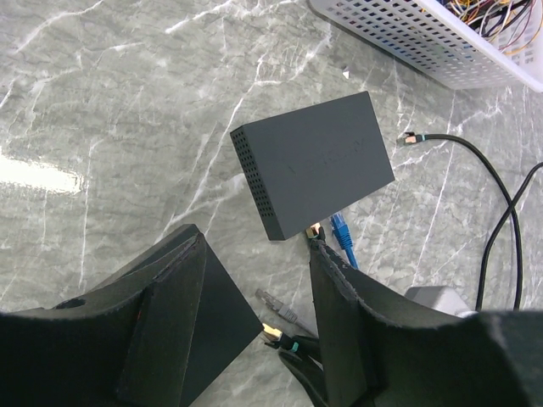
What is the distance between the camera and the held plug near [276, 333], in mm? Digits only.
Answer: 281
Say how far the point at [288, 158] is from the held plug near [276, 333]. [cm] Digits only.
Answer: 14.8
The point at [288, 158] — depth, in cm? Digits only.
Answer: 28.1
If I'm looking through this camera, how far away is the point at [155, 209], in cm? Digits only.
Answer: 24.4
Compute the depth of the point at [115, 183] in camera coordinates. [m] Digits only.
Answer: 0.231
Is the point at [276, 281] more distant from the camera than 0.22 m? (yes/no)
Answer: yes
